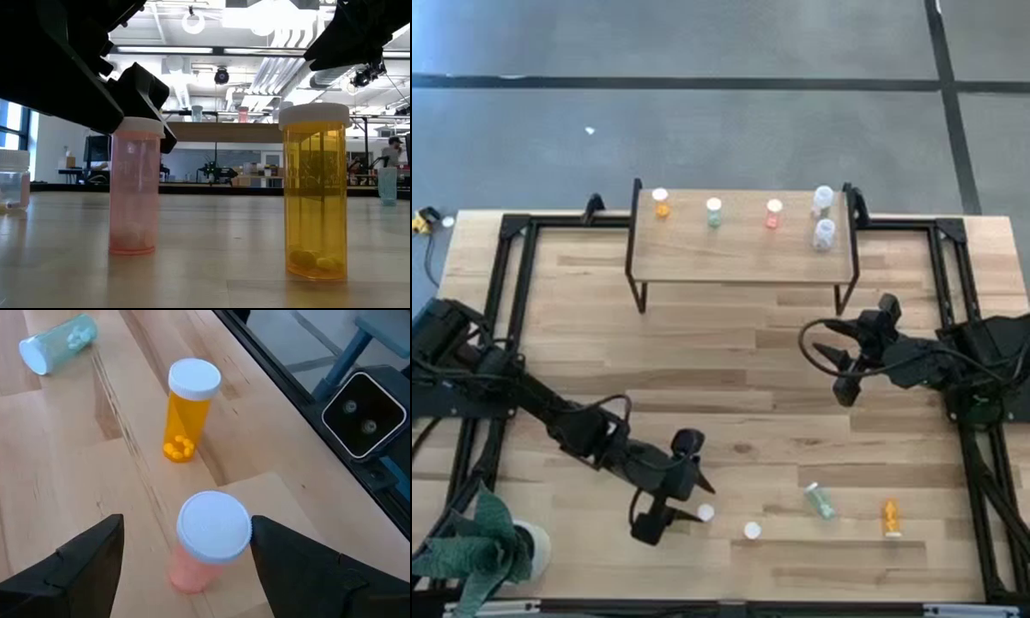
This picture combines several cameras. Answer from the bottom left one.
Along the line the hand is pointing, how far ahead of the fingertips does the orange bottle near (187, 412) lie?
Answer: ~67 millimetres.
